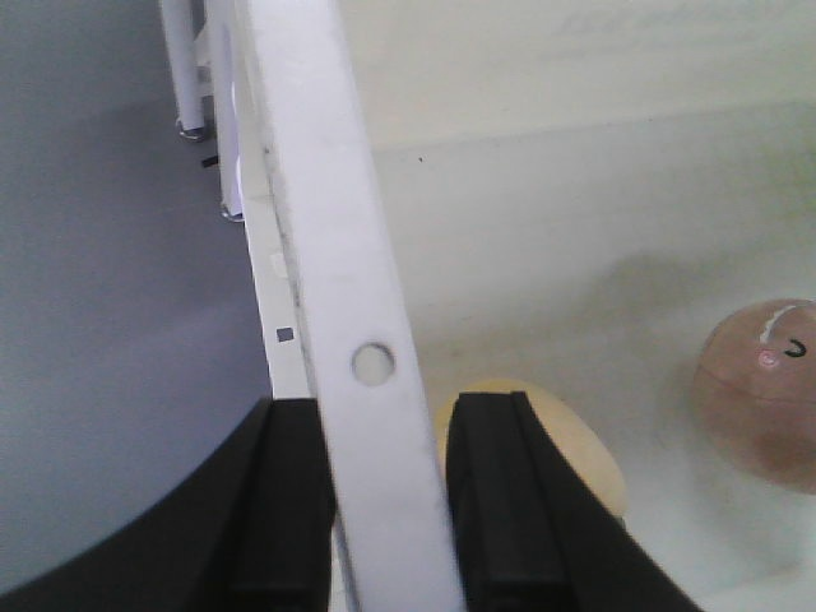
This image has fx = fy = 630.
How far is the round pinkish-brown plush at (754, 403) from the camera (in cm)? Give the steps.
Real size ≈ 7.7 cm
Edge pixels: (754, 306), (754, 473)
Apparent size = 473 - 306 = 167 px
Distance = focal length × real size / apparent size = 630 × 7.7 / 167 = 29.0 cm
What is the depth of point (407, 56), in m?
0.27
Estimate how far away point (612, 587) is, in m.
0.07
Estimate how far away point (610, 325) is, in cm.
34.7
